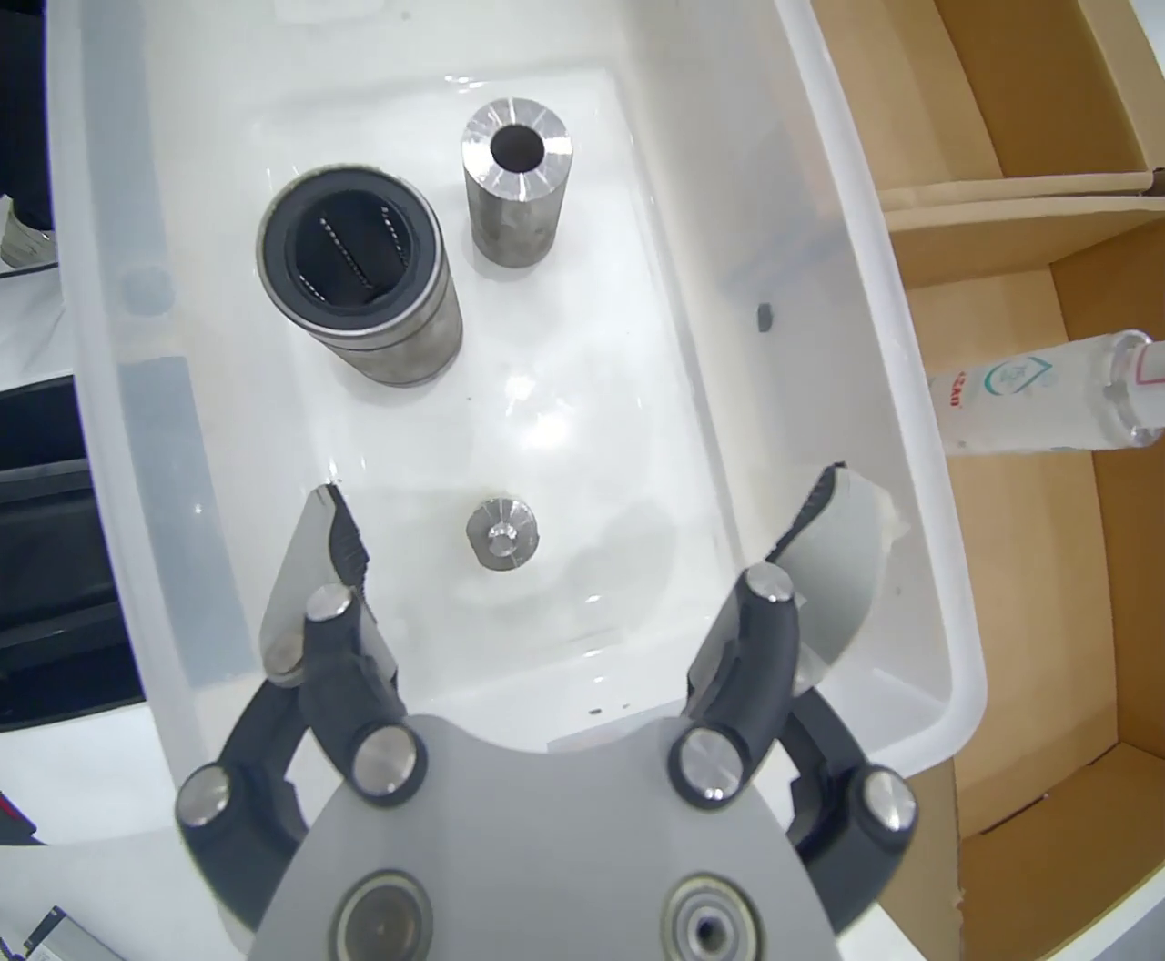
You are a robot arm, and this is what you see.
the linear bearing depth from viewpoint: 159 mm
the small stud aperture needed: 23 mm
